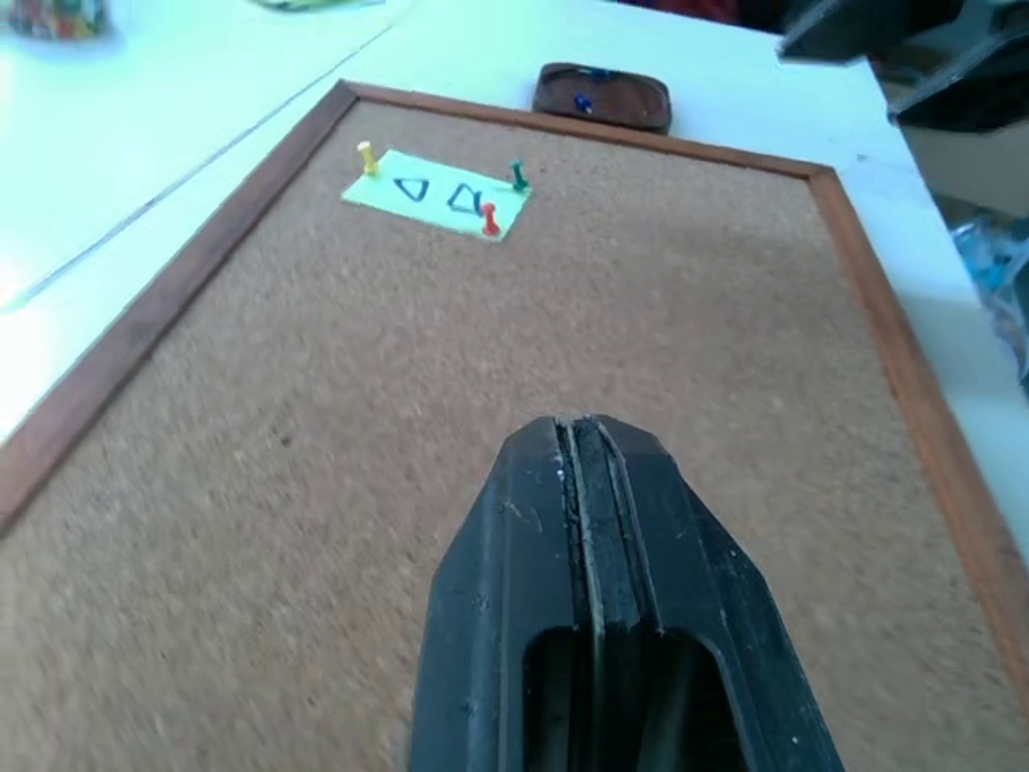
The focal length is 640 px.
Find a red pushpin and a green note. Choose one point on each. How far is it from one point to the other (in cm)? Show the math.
Red pushpin: pixel (491, 229), depth ≈ 27.7 cm
Green note: pixel (438, 193), depth ≈ 29.6 cm
Offset in the image plane ≈ 3.3 cm
Depth offset = 29.6 - 27.7 = 1.9 cm
Distance = sqrt(offset in the image plane^2 + depth offset^2) = sqrt(3.3^2 + 1.9^2) = 3.8 cm
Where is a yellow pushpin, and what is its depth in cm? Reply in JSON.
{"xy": [373, 164], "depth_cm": 30.5}
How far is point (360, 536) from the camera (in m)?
0.17
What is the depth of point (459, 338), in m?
0.23
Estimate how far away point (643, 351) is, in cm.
23.4
